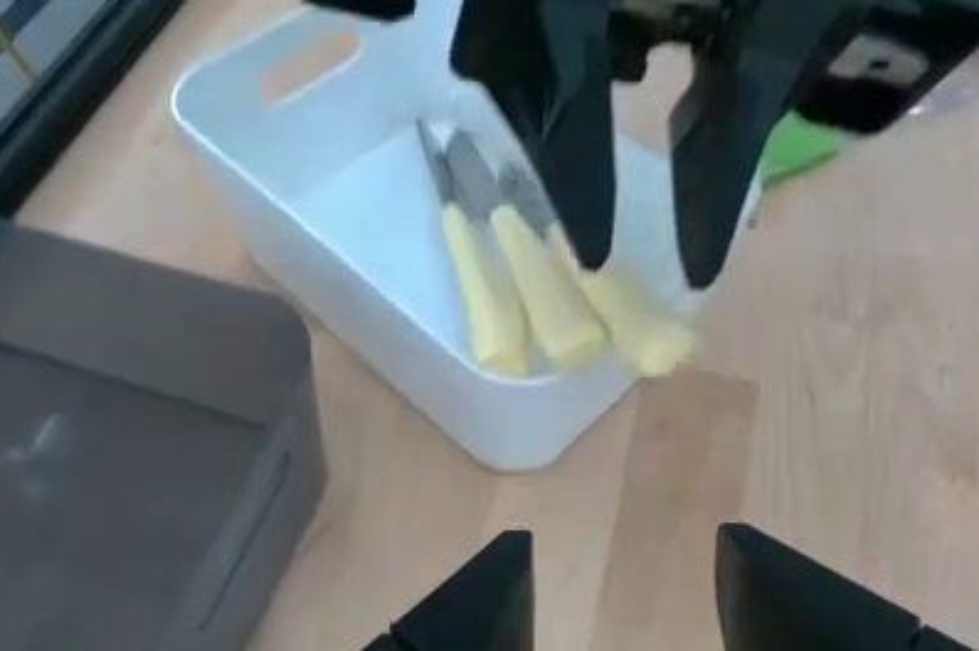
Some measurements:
To line the gripper up with the white tub located at column 395, row 334, it needs to move 6.2 centimeters to the left.
Measured left/right from the fingertips, the dark tub located at column 20, row 531 sits 20.0 centimeters to the left.
The axial distance from the jaws to the dark tub located at column 20, row 531 is 15.8 centimeters.
For the fingertips to be even with the white tub located at column 395, row 334, the arm must advance 17.3 centimeters.
